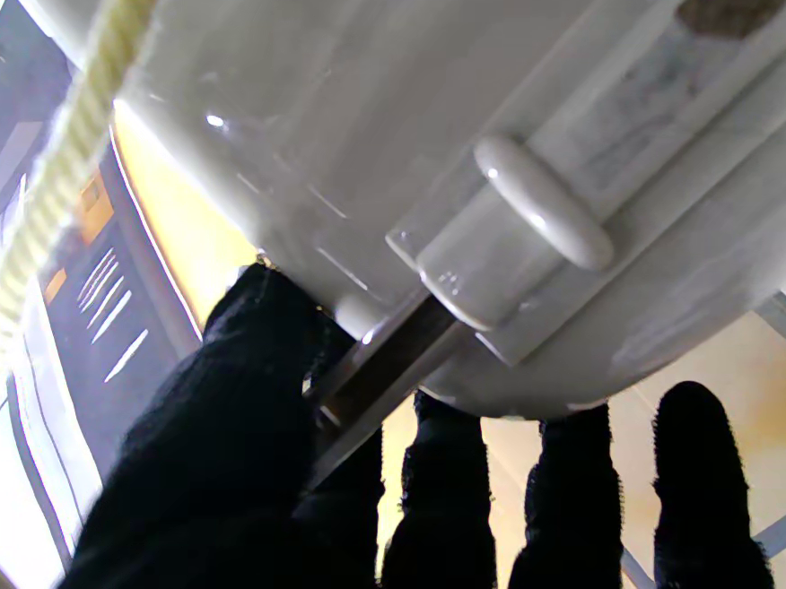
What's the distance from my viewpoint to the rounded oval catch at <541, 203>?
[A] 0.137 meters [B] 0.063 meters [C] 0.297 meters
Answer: [B]
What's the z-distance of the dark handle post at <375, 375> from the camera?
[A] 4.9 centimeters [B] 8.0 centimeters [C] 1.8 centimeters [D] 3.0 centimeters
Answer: [B]
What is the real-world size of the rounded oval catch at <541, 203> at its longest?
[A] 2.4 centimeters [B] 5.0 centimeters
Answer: [A]
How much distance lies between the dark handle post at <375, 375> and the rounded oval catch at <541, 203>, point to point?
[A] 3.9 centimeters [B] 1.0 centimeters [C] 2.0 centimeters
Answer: [A]
